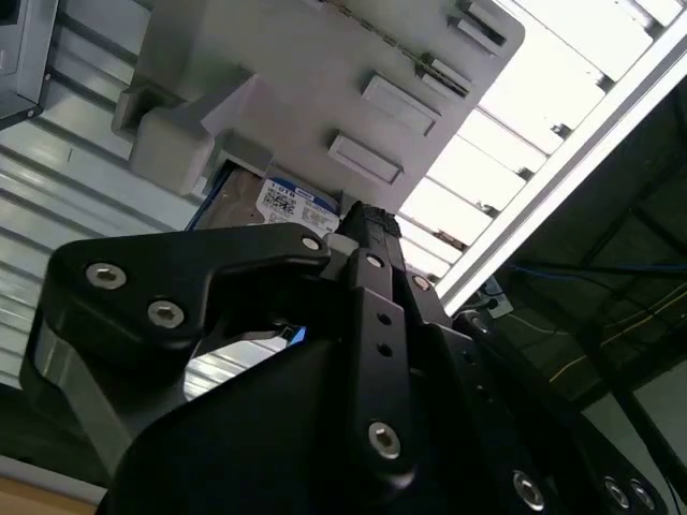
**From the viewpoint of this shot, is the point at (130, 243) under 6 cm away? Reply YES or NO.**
NO

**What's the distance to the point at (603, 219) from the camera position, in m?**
1.24 m, roughly.

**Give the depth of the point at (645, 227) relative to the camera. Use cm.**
The depth is 121 cm.

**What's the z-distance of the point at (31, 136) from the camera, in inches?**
It's about 13 in away.

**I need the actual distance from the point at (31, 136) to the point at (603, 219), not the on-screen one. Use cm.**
Somewhere around 136 cm.

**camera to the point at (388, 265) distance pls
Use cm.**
Close to 12 cm.

